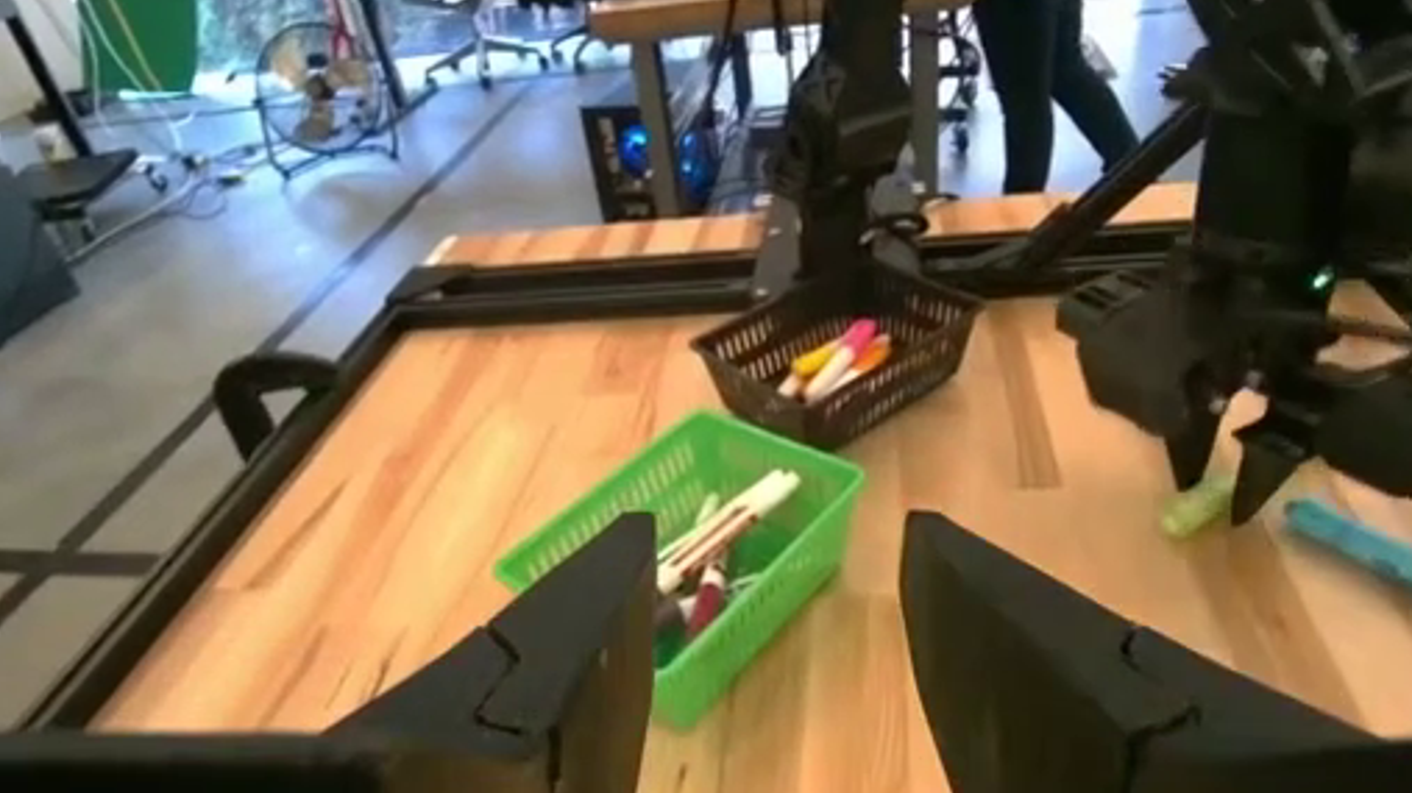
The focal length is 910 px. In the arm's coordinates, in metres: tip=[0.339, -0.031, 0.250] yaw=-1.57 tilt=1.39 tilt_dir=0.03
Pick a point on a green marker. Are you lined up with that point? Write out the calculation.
Green marker: pixel (1196, 510)
Spot straight below the gripper: below the picture
Gap right in the picture ≈ 0.195 m
Gap up in the picture ≈ 0.275 m
Picture right, in the arm's axes = (cos(yaw), sin(yaw)) = (cos(-1.57), sin(-1.57)) = (0.001, -1.000)
Picture up, in the arm's axes = (-sin(yaw), cos(yaw)) = (1.000, 0.001)
Move = gap right · picture right + gap up · picture up = 0.195 · (0.001, -1.000) + 0.275 · (1.000, 0.001) = (0.275, -0.195) m
Target = tip + move = (0.339, -0.031) + (0.275, -0.195) = (0.614, -0.226) m
Distance to move = √(0.275² + (-0.195)²) = 0.337 m
Lined up (within 0.02 m)? 0.337 ≥ 0.02, so no
